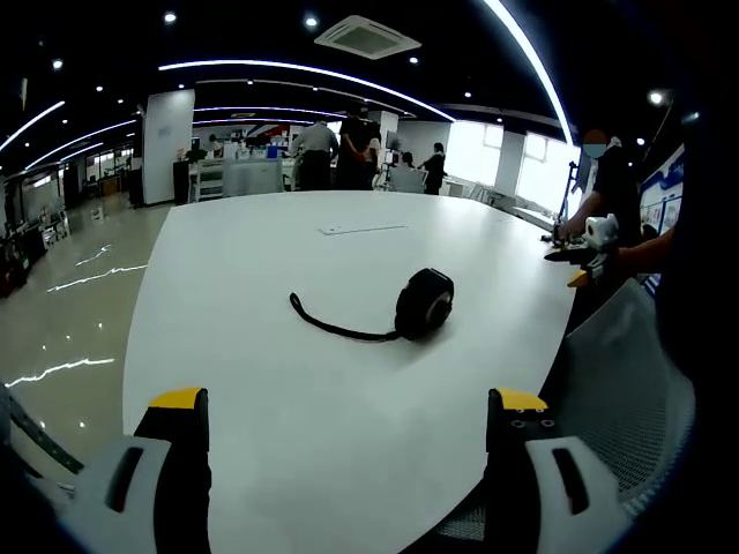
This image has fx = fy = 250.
nearer of the spot at column 461, row 326 and the spot at column 532, row 151: spot at column 461, row 326
the spot at column 194, row 154 range from camera (inches): 94.4
front-most of the spot at column 255, row 443, the spot at column 527, row 263: spot at column 255, row 443
